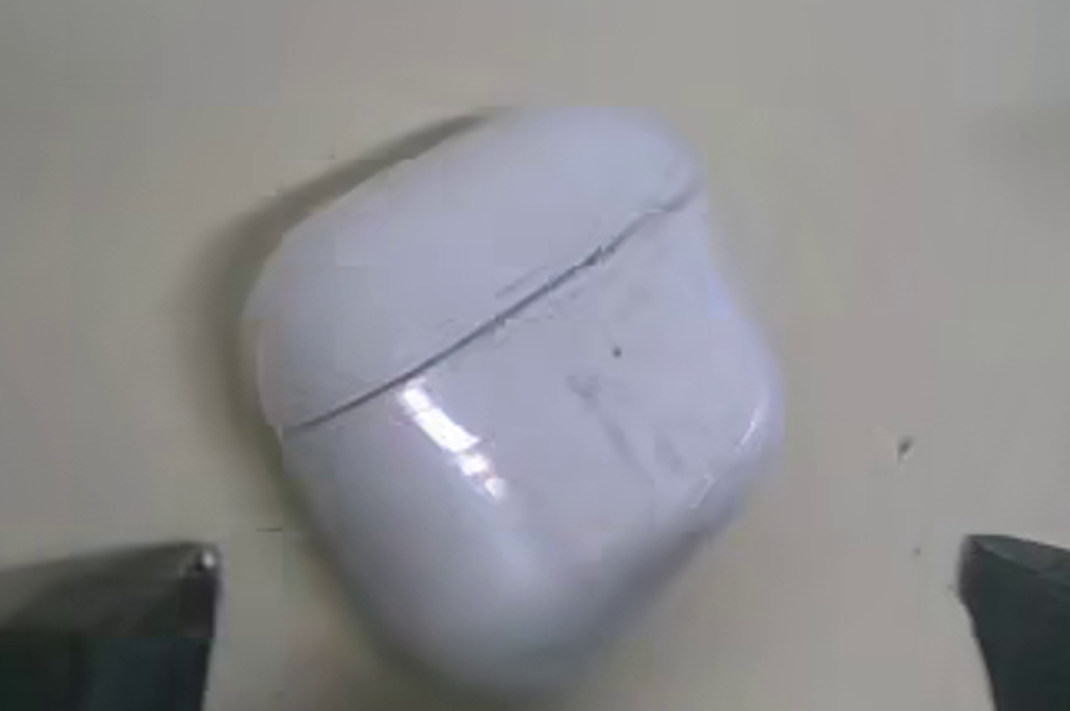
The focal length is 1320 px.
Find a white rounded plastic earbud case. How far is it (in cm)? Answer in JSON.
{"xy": [520, 397], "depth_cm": 10.9}
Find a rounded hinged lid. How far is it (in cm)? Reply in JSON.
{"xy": [483, 220], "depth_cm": 11.1}
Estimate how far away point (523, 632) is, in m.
0.109
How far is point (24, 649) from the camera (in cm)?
7.6
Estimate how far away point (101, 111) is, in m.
0.109
